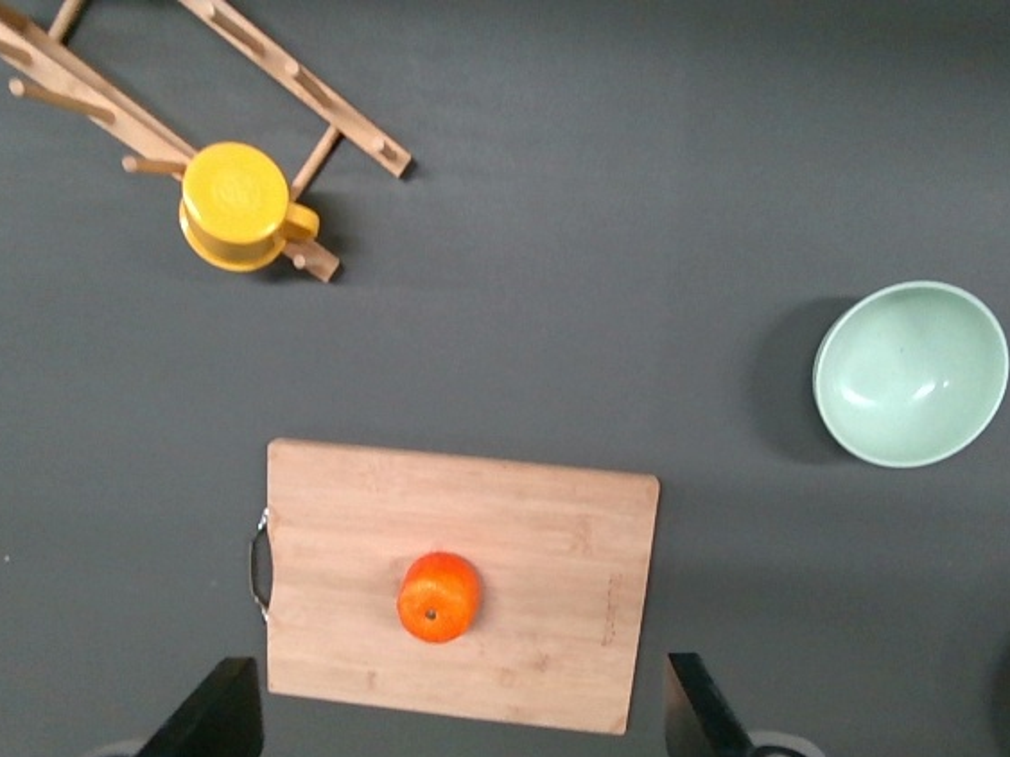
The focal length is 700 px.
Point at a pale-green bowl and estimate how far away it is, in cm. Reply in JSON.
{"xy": [912, 366], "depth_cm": 53.5}
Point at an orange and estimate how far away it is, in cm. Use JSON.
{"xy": [438, 601], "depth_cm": 54.5}
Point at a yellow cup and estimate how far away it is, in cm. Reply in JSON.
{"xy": [239, 214], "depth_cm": 45.8}
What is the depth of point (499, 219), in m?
0.55
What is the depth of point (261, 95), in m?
0.54
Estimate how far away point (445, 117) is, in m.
0.54
